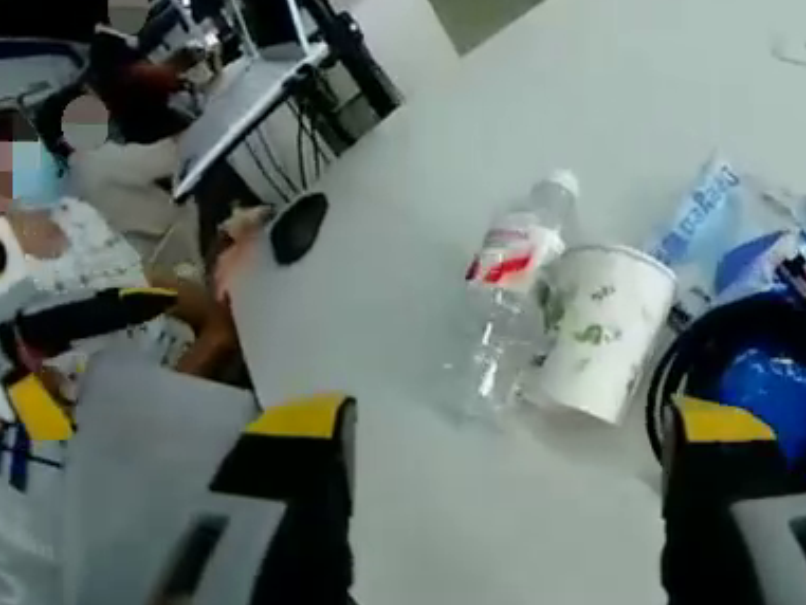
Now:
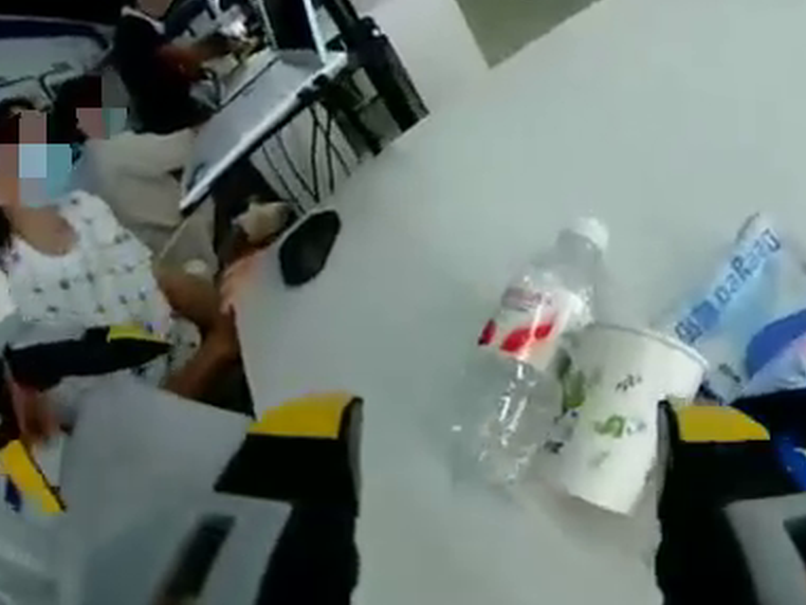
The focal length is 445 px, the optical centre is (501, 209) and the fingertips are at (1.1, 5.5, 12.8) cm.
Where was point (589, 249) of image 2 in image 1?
[564, 195]
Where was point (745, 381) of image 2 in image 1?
[714, 298]
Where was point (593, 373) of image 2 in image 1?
[570, 288]
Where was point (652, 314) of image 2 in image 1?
[622, 240]
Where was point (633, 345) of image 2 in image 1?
[604, 261]
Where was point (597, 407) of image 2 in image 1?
[576, 319]
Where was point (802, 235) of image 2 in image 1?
[759, 170]
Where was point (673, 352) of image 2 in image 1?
[640, 264]
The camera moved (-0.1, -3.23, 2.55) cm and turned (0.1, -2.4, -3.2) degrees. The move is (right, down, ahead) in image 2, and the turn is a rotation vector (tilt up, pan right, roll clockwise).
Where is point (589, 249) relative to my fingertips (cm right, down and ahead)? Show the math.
Same point in image 1: (564, 195)
Lens distortion: small
With the camera's turn undone = (564, 195) rotated by (-0.1, 2.4, 3.2) degrees = (584, 200)
Shift in y = 200 - 249 = -49 px
Pixels from centre = 200 - 209 = -9 px
Depth = (focal length * move down - pixels from centre * move ahead) / shift = (445 * (-3.23) - (-9) * 2.55) / (-49) = (-1437.35 - (-22.95)) / (-49) = -1414.4 / (-49) = 28.9 cm
Right of the camera = (x - centre x) * depth / focal length = (589 - 501) * 28.9 / 445 = 5.7 cm
Down from the camera = (y - centre y) * depth / focal length = (249 - 209) * 28.9 / 445 = 2.6 cm
From the fingertips = (right, down, depth) - fingertips = (5.7, 2.6, 28.9) - (1.1, 5.5, 12.8) = (4.6, -2.9, 16.1) cm
Would closing now pinch that exact spot? no
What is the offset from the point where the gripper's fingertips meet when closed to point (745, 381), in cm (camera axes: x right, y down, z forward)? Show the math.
Same point in image 1: (714, 298)
Lens distortion: too large to triangulate
Depth by eye ~ 20.2 cm
Right of the camera ~ 13.2 cm
Down from the camera ~ 9.4 cm
From the fingertips = (right, down, depth) - fingertips = (13.2, 9.4, 20.2) - (1.1, 5.5, 12.8) = (12.1, 3.9, 7.4) cm
Would closing now pinch that exact spot? no
